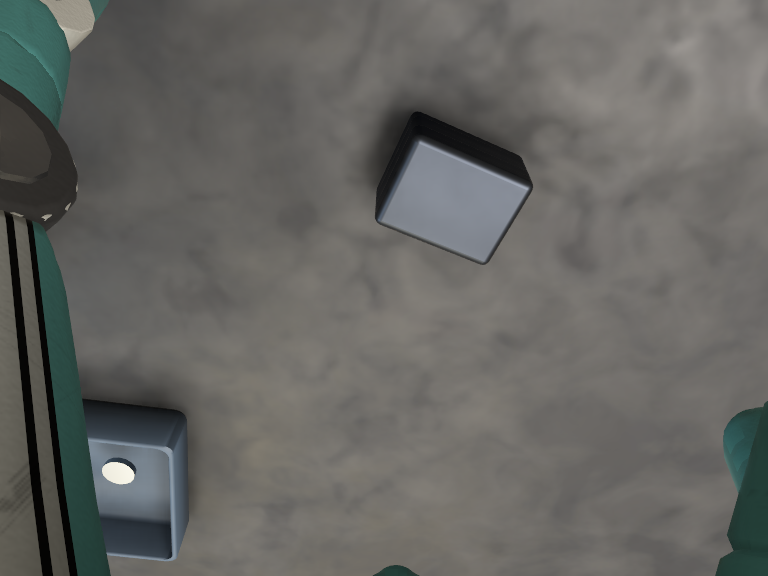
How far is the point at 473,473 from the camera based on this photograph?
356 mm

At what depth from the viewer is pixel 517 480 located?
1.175ft

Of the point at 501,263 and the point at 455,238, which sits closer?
the point at 455,238

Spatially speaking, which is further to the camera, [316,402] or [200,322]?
[316,402]

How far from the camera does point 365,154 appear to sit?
259 mm

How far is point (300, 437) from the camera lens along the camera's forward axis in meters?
0.344

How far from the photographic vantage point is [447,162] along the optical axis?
0.751 ft

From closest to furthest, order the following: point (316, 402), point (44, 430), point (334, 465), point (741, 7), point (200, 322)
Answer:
point (44, 430)
point (741, 7)
point (200, 322)
point (316, 402)
point (334, 465)

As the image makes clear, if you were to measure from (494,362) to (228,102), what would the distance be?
0.168 metres

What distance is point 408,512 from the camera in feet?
1.227

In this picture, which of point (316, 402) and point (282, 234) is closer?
point (282, 234)

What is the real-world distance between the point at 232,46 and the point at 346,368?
154 millimetres

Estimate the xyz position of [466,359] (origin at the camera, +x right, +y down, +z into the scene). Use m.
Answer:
(0.039, 0.034, 0.314)

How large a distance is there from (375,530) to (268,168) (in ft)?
0.748

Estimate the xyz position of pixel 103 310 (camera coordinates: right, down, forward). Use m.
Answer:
(-0.129, 0.010, 0.302)

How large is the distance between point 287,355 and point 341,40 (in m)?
0.148

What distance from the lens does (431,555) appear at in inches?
15.54

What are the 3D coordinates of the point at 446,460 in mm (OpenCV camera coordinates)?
(33, 92, 351)

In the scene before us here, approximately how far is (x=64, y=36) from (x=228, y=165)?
18.4cm

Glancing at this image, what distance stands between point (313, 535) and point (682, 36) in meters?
0.317

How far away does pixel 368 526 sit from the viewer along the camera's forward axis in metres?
0.381

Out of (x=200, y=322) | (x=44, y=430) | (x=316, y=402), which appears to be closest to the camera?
(x=44, y=430)

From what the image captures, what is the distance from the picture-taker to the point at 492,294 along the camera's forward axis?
0.963 ft
